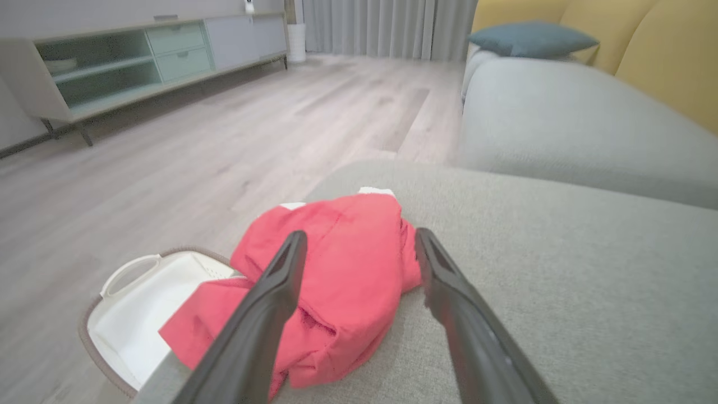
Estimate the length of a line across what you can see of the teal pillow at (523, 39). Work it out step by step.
Physical size ≈ 60.8 cm
Opposite edges: (469, 39), (595, 39)
Size in pixels = 595 - 469 = 126 px
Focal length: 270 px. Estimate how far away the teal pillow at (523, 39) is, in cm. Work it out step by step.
Distance = focal length · physical size / size in pixels = 270 · 60.8 / 126 = 130.3 cm
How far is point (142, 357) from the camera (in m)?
0.467
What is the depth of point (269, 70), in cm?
271.7
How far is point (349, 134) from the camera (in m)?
1.436
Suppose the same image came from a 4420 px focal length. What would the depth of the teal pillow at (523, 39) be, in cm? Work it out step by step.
Distance = focal length · physical size / size in pixels = 4420 · 60.8 / 126 = 2132.8 cm
